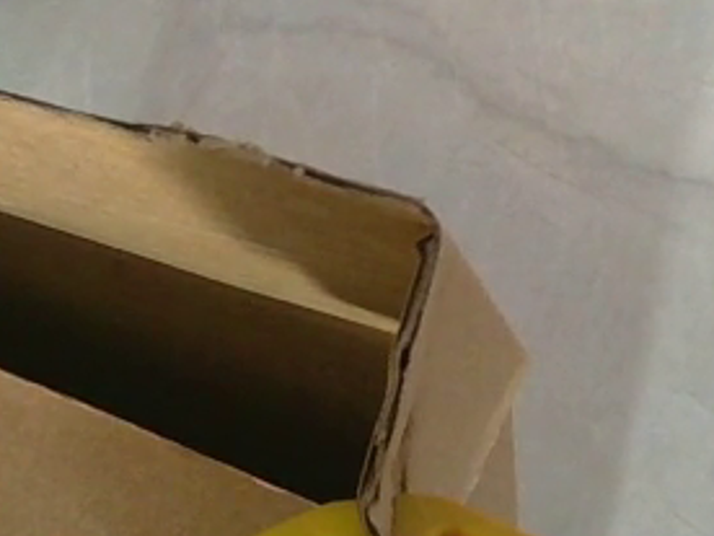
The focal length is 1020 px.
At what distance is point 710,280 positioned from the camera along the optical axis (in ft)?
0.925

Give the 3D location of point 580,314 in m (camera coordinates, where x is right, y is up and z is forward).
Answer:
(0.063, -0.013, 0.285)

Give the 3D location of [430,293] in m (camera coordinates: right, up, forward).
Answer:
(0.006, -0.002, 0.086)

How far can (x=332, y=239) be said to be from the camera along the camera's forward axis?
0.100 meters

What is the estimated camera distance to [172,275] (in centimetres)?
14.4

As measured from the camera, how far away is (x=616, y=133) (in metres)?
0.314

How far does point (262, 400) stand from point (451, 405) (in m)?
0.069

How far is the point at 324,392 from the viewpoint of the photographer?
0.153 meters

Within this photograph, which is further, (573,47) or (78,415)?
(573,47)

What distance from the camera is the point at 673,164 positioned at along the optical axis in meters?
0.304

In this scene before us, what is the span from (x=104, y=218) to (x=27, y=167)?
1.3 cm

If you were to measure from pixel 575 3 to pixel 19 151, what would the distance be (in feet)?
0.882

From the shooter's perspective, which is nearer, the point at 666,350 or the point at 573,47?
the point at 666,350

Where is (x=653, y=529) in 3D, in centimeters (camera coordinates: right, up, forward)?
(7.2, -6.3, 25.2)

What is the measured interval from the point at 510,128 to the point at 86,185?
8.83 inches

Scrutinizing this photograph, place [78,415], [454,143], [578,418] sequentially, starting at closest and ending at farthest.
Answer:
[78,415] → [578,418] → [454,143]

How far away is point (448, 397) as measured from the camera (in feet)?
0.322

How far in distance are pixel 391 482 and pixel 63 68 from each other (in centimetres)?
33.1

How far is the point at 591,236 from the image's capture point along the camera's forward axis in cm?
29.7

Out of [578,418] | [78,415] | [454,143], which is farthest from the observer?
[454,143]

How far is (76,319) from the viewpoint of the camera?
0.562 feet

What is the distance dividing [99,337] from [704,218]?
0.189 meters

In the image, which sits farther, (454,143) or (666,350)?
(454,143)
